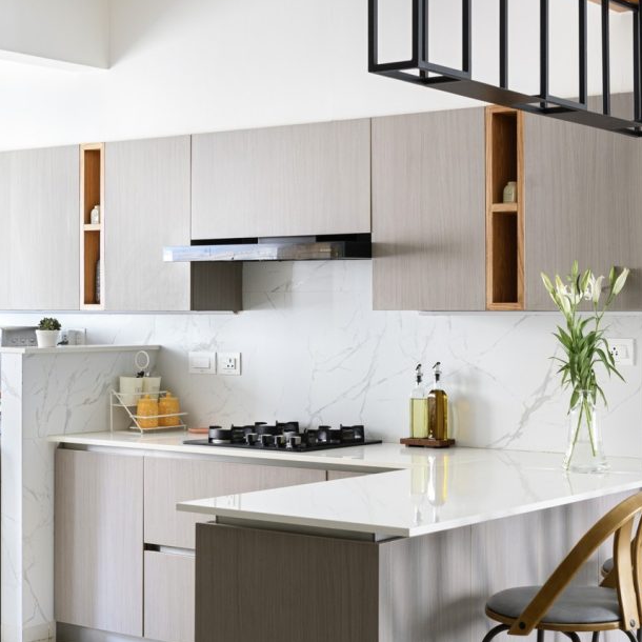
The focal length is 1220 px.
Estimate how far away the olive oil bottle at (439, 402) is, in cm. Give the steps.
Edge pixels: (436, 362), (440, 441)
Actual size ≈ 31.4 cm
Size in the image = sqrt((440 - 436)^2 + (441 - 362)^2) = 79 px
Distance = focal length * actual size / size in the image = 1220 * 31.4 / 79 = 484.9 cm
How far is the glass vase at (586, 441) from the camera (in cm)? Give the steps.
Edge pixels: (586, 409), (586, 473)
Actual size ≈ 21.5 cm
Size in the image = 473 - 409 = 64 px
Distance = focal length * actual size / size in the image = 1220 * 21.5 / 64 = 409.8 cm
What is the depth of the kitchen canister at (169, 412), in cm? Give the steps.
Edge pixels: (168, 391), (169, 428)
Actual size ≈ 16.6 cm
Size in the image = sqrt((169 - 168)^2 + (428 - 391)^2) = 37 px
Distance = focal length * actual size / size in the image = 1220 * 16.6 / 37 = 547.4 cm
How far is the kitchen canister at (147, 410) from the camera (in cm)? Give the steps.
Edge pixels: (147, 394), (147, 430)
Actual size ≈ 16.2 cm
Size in the image = 430 - 394 = 36 px
Distance = focal length * actual size / size in the image = 1220 * 16.2 / 36 = 549.0 cm
